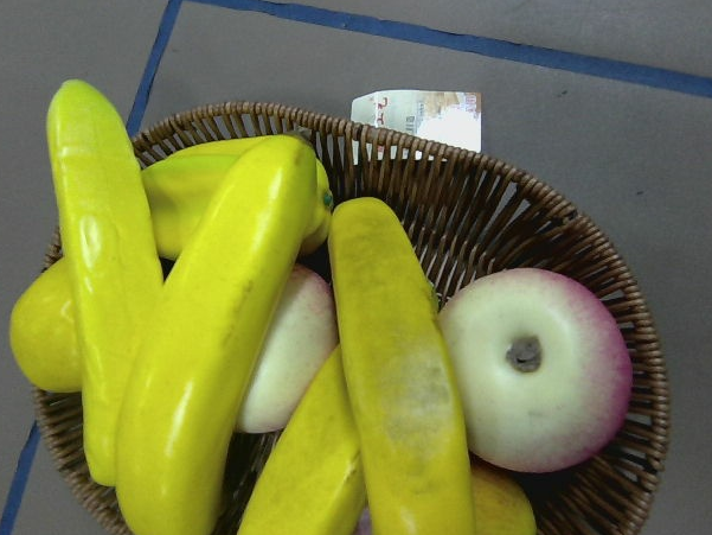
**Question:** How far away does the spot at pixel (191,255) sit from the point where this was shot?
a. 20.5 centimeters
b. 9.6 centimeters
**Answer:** a.

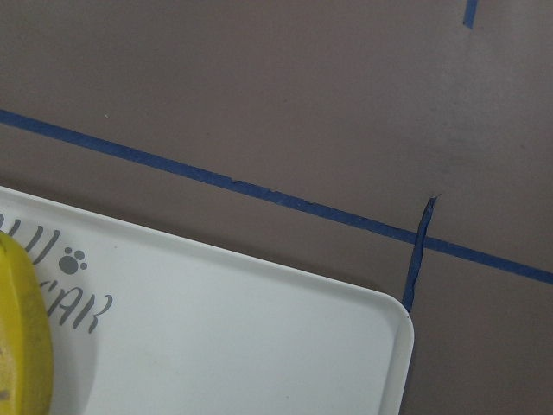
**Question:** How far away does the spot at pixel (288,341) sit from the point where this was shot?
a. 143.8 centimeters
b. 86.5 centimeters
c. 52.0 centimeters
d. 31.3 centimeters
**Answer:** d.

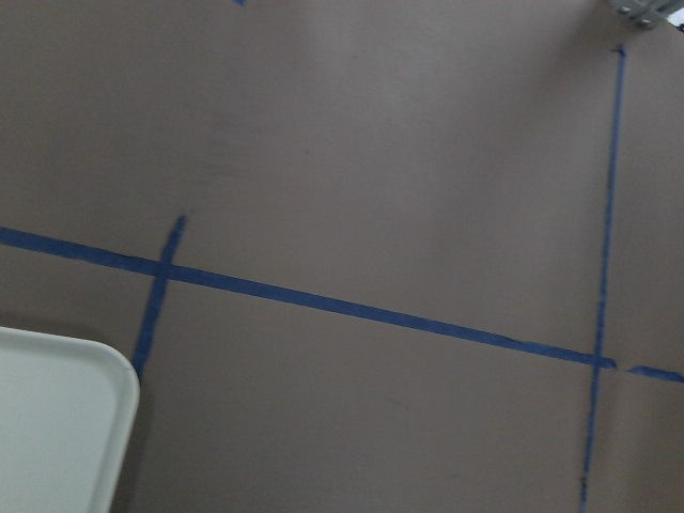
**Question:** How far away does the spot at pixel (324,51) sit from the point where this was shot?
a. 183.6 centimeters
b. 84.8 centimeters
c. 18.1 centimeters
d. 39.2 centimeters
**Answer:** d.

